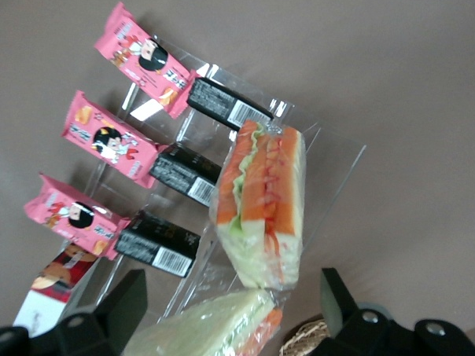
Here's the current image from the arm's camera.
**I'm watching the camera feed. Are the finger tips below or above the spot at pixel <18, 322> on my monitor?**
above

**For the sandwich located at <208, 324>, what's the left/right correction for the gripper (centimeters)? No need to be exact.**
3 cm to the left

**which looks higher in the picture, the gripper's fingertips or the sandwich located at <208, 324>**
the gripper's fingertips

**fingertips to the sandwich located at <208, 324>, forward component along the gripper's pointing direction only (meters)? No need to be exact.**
about 0.09 m

